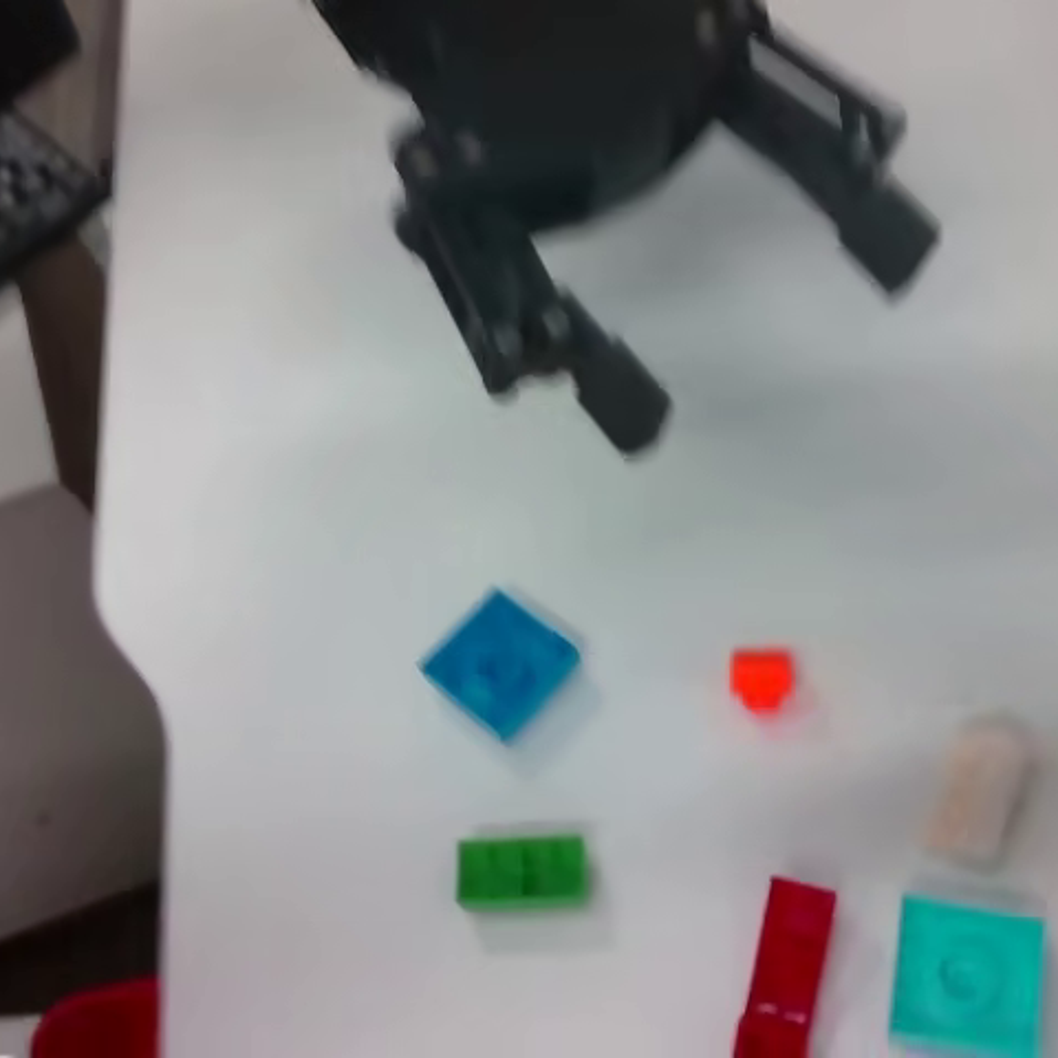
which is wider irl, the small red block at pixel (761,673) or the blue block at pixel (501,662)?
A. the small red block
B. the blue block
B
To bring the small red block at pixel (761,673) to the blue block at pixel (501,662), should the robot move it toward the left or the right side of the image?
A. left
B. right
A
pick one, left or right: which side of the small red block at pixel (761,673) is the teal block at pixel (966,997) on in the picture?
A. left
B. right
B
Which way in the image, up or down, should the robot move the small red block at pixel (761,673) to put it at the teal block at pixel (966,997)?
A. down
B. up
A
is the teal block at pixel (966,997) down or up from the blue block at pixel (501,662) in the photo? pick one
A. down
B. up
A
